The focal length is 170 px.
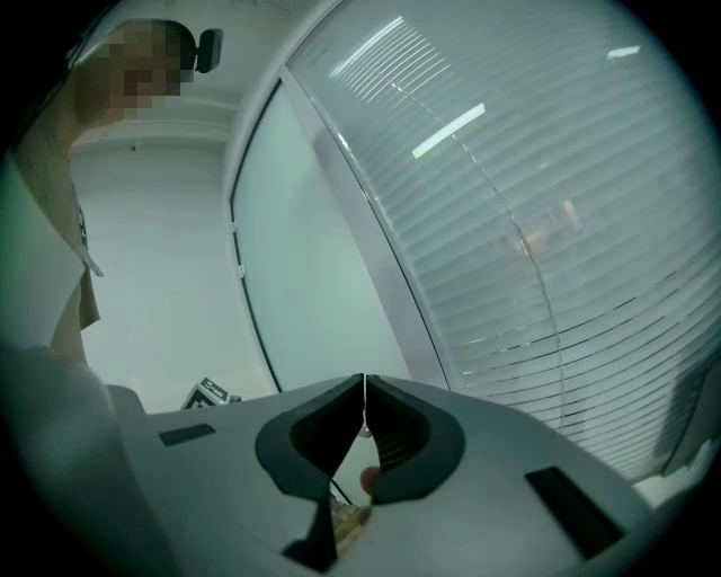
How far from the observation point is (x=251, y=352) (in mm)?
794

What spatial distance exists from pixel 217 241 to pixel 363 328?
1112mm

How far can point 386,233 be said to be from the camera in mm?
237

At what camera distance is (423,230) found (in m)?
0.210

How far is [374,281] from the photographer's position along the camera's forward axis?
0.830 feet

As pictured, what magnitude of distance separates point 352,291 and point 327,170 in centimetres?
24.1

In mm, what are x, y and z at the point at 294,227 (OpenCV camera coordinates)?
(-194, -172, 437)

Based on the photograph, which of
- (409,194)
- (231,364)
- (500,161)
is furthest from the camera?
(231,364)

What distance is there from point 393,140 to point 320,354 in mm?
502

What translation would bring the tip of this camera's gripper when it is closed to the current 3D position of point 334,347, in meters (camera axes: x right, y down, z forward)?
(-0.068, 0.090, 0.292)

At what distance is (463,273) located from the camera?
0.186m

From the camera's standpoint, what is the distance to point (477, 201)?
161 millimetres

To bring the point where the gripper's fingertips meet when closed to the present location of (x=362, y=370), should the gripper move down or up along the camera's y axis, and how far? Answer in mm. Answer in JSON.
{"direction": "down", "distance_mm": 122}

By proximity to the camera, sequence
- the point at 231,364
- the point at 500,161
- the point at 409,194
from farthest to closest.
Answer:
the point at 231,364, the point at 409,194, the point at 500,161

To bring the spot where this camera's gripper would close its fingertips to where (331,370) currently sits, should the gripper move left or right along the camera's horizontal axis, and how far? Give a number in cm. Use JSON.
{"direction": "left", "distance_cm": 8.1}

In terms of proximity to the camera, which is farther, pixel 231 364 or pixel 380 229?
pixel 231 364

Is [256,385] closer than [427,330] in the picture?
No

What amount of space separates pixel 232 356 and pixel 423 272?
3.292 feet

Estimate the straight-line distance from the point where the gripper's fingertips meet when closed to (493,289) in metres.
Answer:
0.172

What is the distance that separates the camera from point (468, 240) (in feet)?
0.579

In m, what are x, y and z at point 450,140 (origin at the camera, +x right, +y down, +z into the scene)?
(0.108, -0.189, 0.161)

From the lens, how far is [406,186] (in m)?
0.213

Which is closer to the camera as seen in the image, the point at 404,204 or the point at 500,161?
the point at 500,161

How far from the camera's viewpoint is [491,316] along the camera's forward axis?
0.170m

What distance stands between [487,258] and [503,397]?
0.591 feet

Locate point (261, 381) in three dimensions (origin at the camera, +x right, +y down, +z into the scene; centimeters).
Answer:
(-55.4, 50.0, 77.0)

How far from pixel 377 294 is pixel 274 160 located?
0.636 meters
